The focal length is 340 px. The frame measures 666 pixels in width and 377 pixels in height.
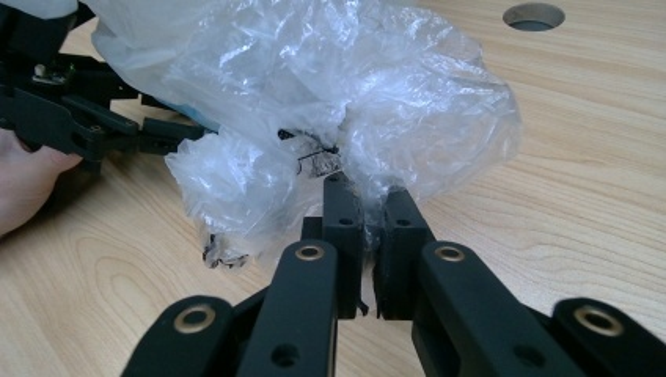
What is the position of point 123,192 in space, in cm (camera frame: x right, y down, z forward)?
(-16.3, 0.3, 26.5)

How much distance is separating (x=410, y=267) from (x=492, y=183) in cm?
15.4

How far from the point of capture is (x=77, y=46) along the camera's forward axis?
1.441 ft

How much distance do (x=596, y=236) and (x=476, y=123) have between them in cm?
12.6

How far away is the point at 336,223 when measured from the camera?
8.1cm

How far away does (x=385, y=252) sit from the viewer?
0.270ft

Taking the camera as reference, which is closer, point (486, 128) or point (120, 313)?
point (486, 128)

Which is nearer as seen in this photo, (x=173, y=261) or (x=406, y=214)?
(x=406, y=214)

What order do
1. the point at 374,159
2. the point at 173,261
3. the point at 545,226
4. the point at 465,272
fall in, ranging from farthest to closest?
the point at 173,261 > the point at 545,226 > the point at 374,159 > the point at 465,272

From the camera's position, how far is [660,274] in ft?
0.538

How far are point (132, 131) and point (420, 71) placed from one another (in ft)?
0.595

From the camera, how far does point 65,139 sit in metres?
0.204

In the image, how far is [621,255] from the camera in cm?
17.2

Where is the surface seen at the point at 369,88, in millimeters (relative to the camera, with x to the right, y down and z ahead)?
(14, -36, 124)

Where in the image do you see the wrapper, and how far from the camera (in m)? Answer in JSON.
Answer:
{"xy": [330, 118], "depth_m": 0.119}

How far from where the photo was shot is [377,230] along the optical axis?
0.093 metres

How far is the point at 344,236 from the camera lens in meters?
0.080

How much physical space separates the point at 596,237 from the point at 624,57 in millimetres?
167
